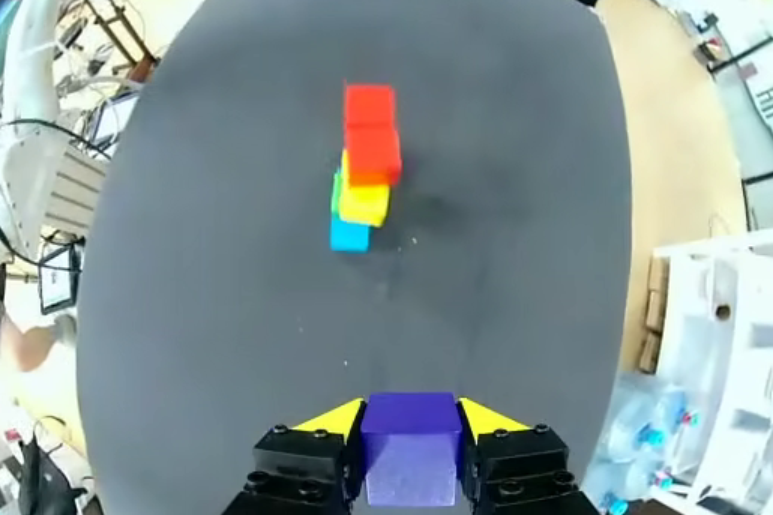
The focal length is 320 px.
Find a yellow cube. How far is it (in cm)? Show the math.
Location: (363, 204)
Edges: (341, 187), (389, 192)
Size in pixels = sqrt((389 - 341)**2 + (192 - 187)**2) = 48 px
Real size ~ 3.1 cm
Depth = focal length * real size / size in pixels = 320 * 3.1 / 48 = 20.7 cm
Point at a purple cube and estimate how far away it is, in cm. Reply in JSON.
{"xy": [421, 445], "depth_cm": 7.5}
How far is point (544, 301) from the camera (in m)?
0.320
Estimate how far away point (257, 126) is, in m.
0.263
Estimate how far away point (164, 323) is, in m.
0.239
